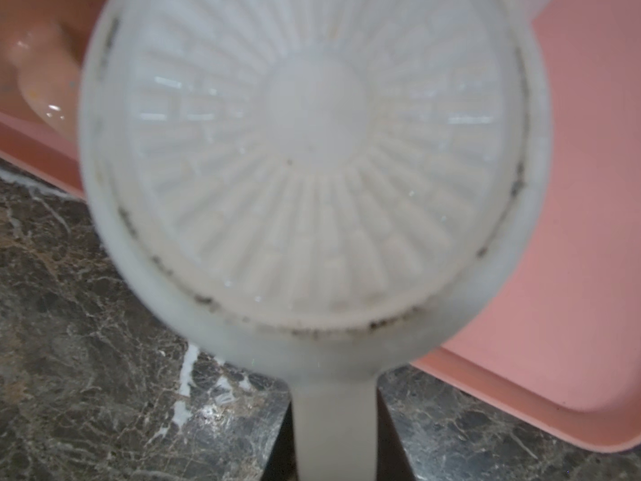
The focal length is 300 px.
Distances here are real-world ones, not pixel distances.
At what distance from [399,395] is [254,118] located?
0.440ft

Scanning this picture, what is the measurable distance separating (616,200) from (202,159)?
189 mm

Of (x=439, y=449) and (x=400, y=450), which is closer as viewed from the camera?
(x=400, y=450)

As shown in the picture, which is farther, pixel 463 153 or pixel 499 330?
pixel 499 330

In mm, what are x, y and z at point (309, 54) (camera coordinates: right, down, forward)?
(-2, -31, 54)

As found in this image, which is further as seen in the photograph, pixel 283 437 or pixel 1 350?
pixel 1 350

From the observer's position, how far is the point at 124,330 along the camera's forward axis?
143 millimetres

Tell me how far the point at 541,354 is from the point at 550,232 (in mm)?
55

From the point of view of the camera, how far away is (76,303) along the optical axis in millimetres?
144

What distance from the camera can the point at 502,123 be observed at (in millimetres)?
50

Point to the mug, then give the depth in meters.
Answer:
(55, 79), 0.090 meters

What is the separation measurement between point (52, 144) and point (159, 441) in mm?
136

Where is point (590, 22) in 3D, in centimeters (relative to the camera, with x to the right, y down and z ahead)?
(13.7, -10.3, 14.5)

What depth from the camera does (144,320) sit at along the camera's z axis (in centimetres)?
14.4

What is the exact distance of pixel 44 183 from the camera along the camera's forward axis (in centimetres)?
14.6

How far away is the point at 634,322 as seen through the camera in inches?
5.51

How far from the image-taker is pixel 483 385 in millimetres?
131

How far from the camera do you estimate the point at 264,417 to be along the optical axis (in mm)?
142
